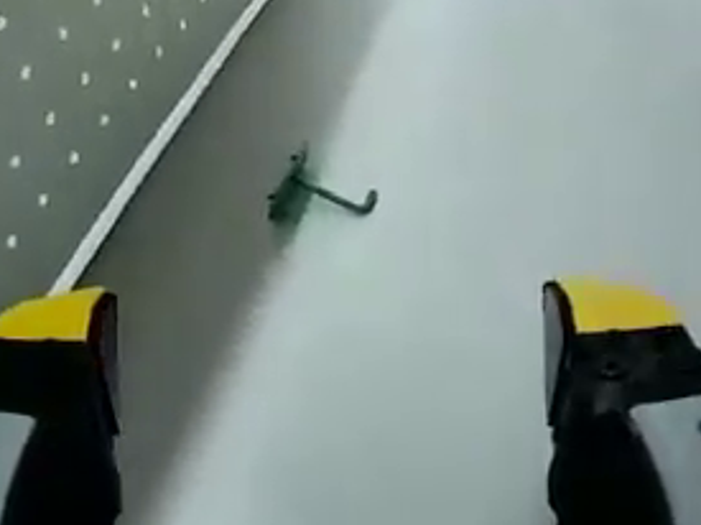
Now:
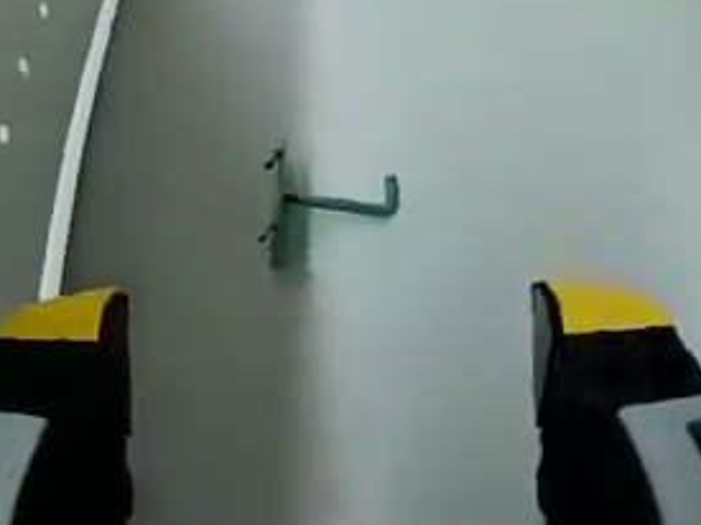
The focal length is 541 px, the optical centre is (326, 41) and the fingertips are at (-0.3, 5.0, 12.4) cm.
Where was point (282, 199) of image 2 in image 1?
[293, 179]
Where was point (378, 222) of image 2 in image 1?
[355, 216]
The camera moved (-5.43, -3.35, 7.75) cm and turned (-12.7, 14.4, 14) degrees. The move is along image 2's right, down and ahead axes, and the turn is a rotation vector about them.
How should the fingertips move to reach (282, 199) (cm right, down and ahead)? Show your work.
Match in image 1: (293, 179)
Lens distortion: small
Without the rotation = (293, 179) rotated by (12.7, -14.4, -14) degrees = (177, 80)
Parallax in y = 80 - 199 = -119 px
Pixels from centre = 80 - 41 = 39 px
Depth = (focal length * move down - pixels from centre * move ahead) / parallax = (541 * (-3.35) - 39 * 7.75) / (-119) = (-1812.35 - 302.25) / (-119) = -2114.6 / (-119) = 17.8 cm
Right of the camera = (x - centre x) * depth / focal length = (282 - 326) * 17.8 / 541 = -1.4 cm
Down from the camera = (y - centre y) * depth / focal length = (199 - 41) * 17.8 / 541 = 5.2 cm
From the fingertips = (right, down, depth) - fingertips = (-1.4, 5.2, 17.8) - (-0.3, 5.0, 12.4) = (-1.1, 0.2, 5.4) cm
Would closing now pinch that exact spot? no
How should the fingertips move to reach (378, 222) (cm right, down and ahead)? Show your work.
Match in image 1: (355, 216)
Lens distortion: small
Without the rotation = (355, 216) rotated by (12.7, -14.4, -14) degrees = (246, 97)
Parallax in x = 246 - 378 = -132 px
Pixels from centre = 246 - 326 = -80 px
Depth = (focal length * move right - pixels from centre * move ahead) / parallax = (541 * (-5.43) - (-80) * 7.75) / (-132) = (-2937.63 - (-620)) / (-132) = -2317.63 / (-132) = 17.6 cm
Right of the camera: about 1.8 cm
Down from the camera: about 6.2 cm
From the fingertips = (right, down, depth) - fingertips = (1.8, 6.2, 17.6) - (-0.3, 5.0, 12.4) = (2.1, 1.2, 5.2) cm
Would closing now pinch that exact spot? no
